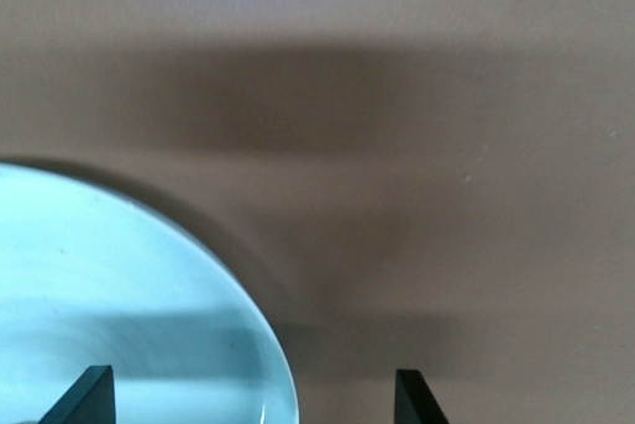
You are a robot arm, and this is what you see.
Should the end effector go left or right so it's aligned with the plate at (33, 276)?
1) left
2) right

1

